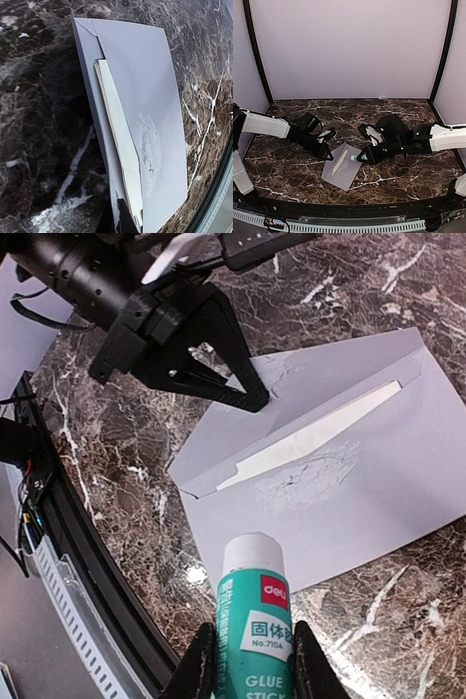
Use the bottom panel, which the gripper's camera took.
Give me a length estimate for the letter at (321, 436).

Around 15.6 cm

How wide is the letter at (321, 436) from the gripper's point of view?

Around 1.9 cm

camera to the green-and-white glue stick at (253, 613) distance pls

Around 8.3 cm

